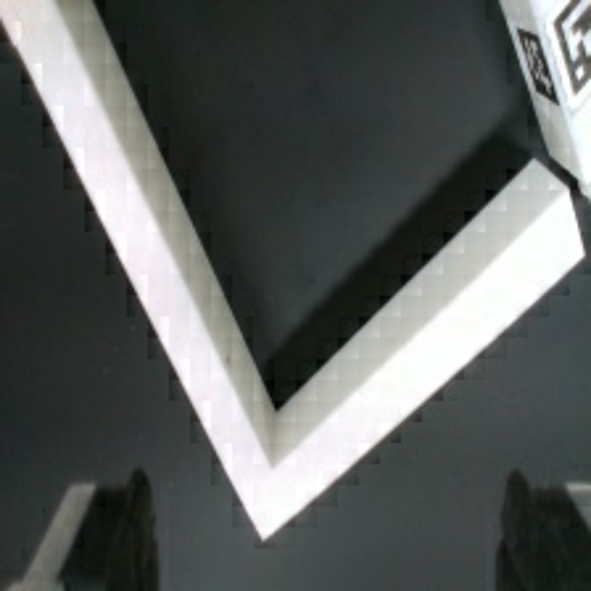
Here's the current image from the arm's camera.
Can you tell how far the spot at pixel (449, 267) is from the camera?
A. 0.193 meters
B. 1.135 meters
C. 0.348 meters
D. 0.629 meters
A.
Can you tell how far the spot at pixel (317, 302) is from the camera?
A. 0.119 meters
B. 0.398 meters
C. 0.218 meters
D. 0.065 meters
C.
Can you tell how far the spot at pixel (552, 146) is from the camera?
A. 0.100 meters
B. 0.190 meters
B.
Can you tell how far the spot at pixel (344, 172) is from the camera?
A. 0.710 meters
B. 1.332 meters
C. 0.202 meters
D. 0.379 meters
C.
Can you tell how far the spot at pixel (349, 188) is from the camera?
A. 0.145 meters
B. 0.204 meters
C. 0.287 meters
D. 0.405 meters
B.
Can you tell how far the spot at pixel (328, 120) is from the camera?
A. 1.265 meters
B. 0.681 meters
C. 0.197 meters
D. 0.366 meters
C.
